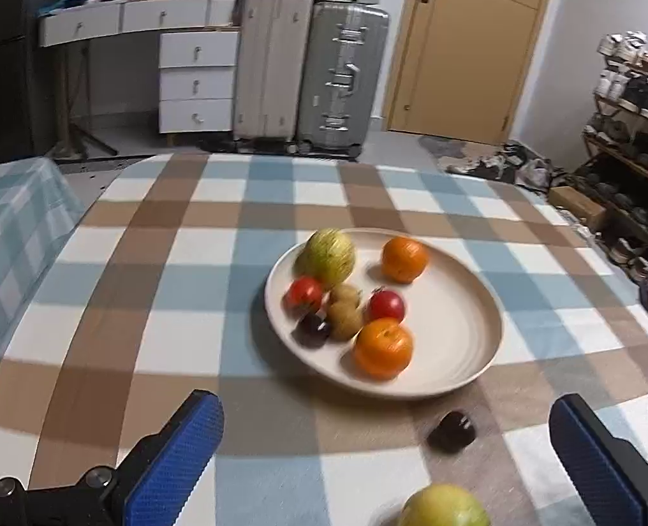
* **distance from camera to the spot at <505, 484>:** 23.7 cm
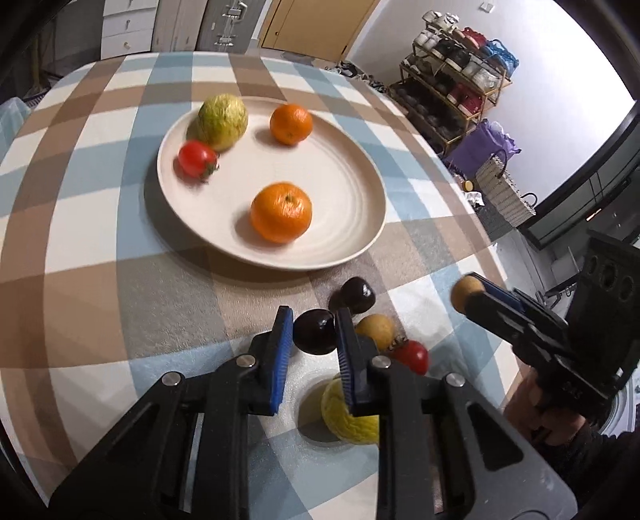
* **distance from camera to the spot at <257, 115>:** 26.6 cm
